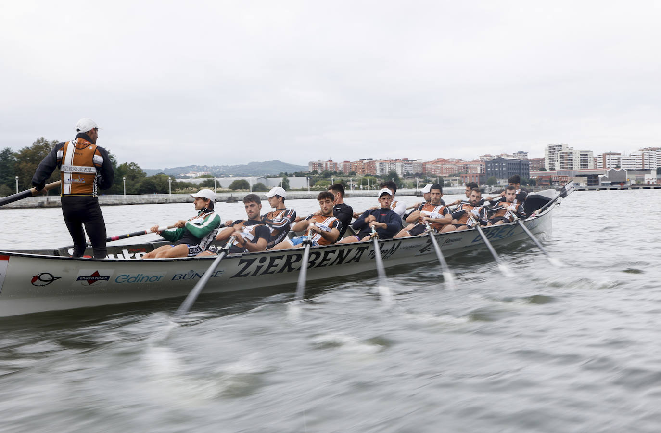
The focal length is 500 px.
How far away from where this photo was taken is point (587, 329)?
19.2 ft

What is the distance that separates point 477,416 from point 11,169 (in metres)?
88.0

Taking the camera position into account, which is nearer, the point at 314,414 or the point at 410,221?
the point at 314,414

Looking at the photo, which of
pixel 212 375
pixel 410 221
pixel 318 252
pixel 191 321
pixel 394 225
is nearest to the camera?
pixel 212 375

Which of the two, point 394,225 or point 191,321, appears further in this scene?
point 394,225

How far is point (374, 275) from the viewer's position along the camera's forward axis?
9562 mm

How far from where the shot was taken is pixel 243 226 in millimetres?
8453

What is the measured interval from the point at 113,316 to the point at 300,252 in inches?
112

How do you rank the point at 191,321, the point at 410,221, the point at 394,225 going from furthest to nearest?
the point at 410,221
the point at 394,225
the point at 191,321

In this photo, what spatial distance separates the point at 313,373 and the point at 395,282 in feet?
15.2

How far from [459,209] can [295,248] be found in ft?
19.7

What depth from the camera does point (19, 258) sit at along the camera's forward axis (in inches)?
224

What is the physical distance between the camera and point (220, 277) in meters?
7.40

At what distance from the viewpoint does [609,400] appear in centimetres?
399

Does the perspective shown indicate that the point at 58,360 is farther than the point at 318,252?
No

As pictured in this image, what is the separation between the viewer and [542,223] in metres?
14.9

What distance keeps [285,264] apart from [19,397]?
4.30m

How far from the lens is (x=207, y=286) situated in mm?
7508

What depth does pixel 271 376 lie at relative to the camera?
472cm

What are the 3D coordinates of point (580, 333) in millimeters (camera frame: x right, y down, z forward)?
(2875, 1342, 5723)

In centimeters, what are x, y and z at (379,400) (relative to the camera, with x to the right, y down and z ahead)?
(40, 152, 412)

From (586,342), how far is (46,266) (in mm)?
6220

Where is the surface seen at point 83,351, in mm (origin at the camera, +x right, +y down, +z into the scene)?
(-2676, 1467, 5410)
